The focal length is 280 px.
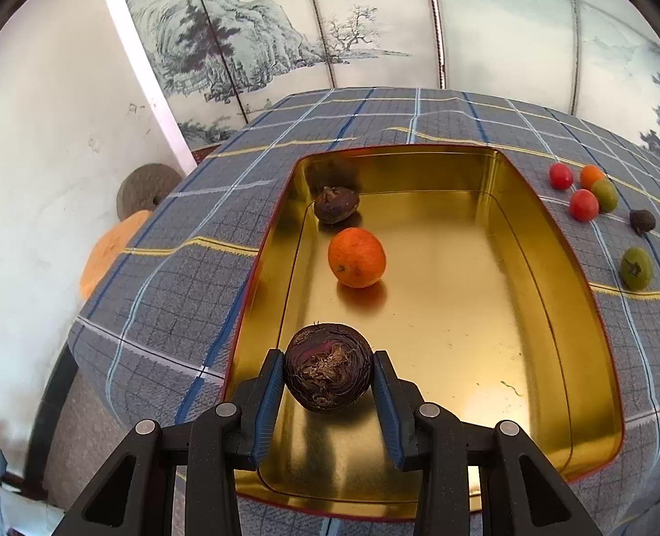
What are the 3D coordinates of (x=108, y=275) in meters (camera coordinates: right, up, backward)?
(-0.275, -0.005, -0.261)

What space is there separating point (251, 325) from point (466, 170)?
8.34 inches

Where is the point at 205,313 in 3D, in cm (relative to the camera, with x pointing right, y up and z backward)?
(-9.5, -3.4, -19.3)

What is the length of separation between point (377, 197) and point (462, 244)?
0.294 feet

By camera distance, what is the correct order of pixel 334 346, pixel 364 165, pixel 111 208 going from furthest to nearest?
pixel 111 208
pixel 364 165
pixel 334 346

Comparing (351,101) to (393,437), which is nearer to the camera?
(393,437)

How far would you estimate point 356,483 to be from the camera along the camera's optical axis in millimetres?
104

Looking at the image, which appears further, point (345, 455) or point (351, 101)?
point (351, 101)

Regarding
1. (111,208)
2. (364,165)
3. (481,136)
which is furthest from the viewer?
(111,208)

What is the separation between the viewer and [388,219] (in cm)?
22.1

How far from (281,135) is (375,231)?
290mm

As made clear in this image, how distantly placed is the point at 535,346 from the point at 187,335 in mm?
238

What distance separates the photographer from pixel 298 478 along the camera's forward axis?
0.110m

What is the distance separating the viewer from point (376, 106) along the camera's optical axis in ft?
1.413

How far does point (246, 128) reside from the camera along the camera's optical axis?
19.02 inches

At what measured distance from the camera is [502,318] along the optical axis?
0.146 meters

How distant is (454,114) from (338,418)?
45.3 centimetres

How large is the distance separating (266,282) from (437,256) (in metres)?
0.120

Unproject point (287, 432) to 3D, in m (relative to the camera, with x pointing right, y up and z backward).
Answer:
(-0.023, -0.088, -0.128)

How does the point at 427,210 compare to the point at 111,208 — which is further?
the point at 111,208

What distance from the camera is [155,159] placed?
1.330 metres

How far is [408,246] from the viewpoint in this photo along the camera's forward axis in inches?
7.81

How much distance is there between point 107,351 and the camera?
18.2 centimetres
